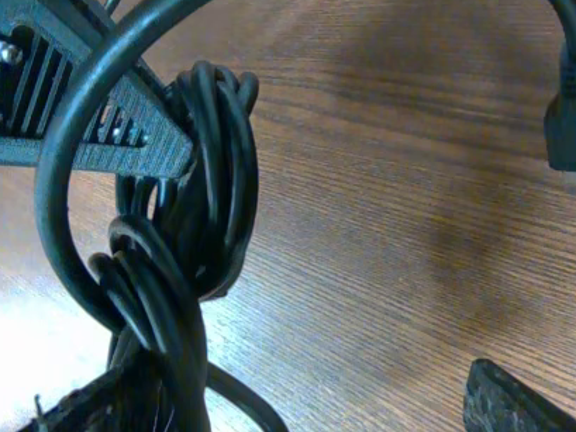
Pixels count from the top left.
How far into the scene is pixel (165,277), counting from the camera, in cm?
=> 10.0 centimetres
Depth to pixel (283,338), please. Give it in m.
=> 0.224 metres
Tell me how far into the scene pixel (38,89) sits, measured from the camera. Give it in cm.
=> 14.7 centimetres
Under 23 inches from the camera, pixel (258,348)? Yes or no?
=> yes
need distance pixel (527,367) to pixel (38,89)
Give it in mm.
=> 188 millimetres
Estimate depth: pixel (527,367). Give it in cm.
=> 15.6 centimetres
